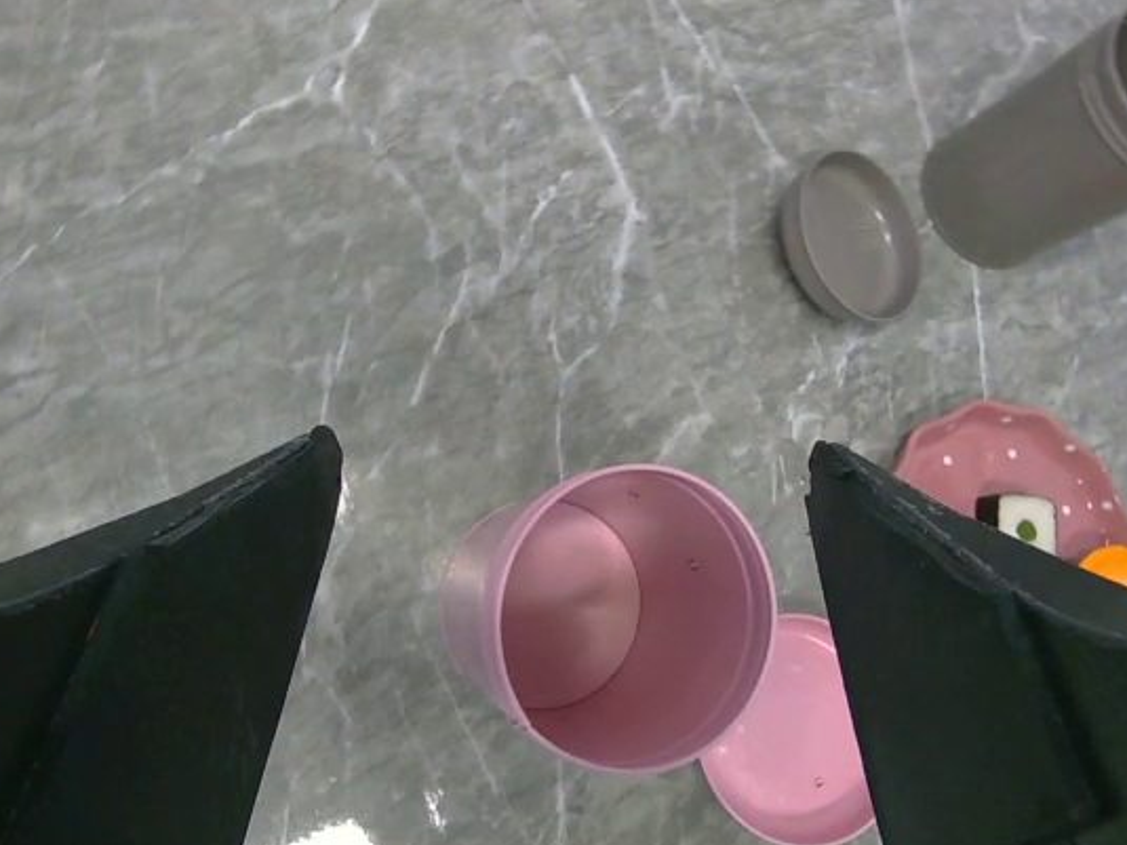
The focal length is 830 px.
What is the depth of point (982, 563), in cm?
8.9
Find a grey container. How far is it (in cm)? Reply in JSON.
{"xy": [1016, 163], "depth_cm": 49.7}
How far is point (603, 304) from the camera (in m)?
0.480
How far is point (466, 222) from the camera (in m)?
0.467
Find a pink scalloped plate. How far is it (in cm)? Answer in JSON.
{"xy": [993, 447], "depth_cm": 52.6}
